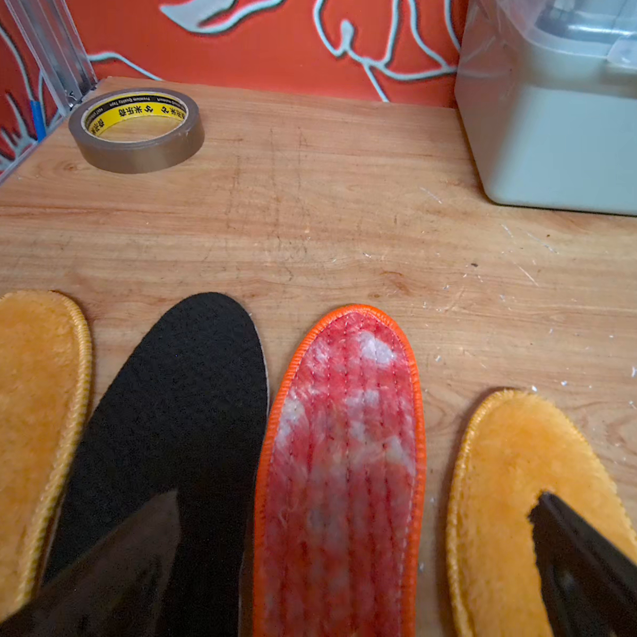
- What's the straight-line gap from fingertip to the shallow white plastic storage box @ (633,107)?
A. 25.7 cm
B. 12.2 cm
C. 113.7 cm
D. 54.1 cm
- A
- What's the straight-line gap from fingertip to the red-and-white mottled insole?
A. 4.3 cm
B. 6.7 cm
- B
